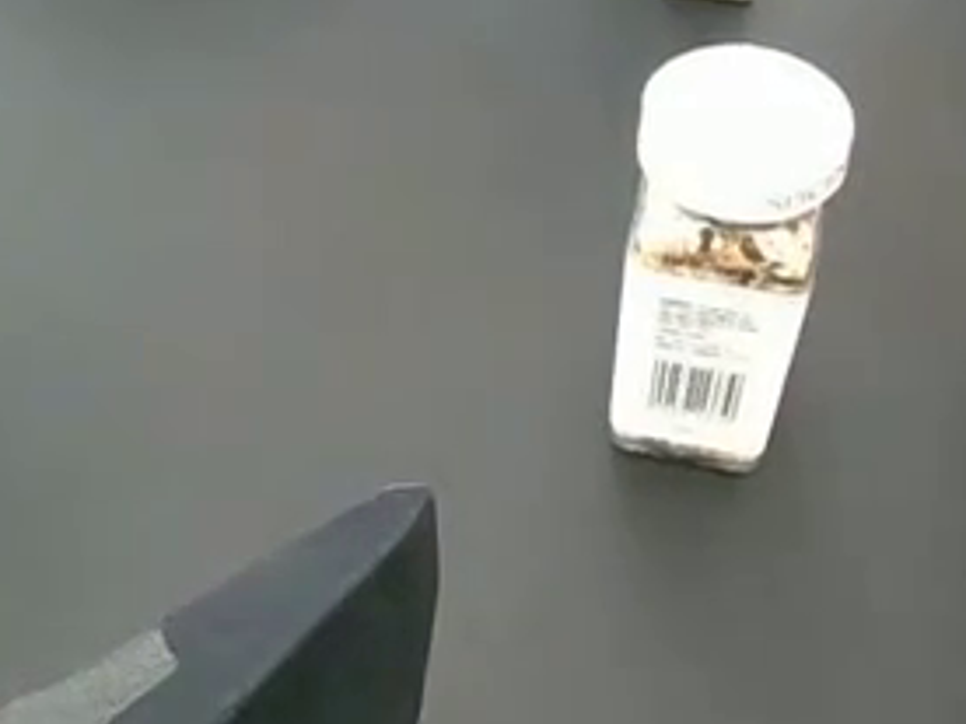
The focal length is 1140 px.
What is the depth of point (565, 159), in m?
0.38
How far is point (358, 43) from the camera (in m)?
0.42
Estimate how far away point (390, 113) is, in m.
0.39
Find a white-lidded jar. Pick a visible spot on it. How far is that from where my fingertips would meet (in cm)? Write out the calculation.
Where the fingertips would meet: at (712, 556), depth ≈ 11.0 cm
White-lidded jar: at (750, 117), depth ≈ 24.1 cm
Forward = object depth − fingertip depth = 24.1 − 11.0 = 13.1 cm
Right of the fingertips ≈ 2.0 cm
Down from the fingertips ≈ -7.0 cm
Distance = √(forward² + right² + down²) = √(13.1² + 2.0² + (-7.0)²) = 15.0 cm
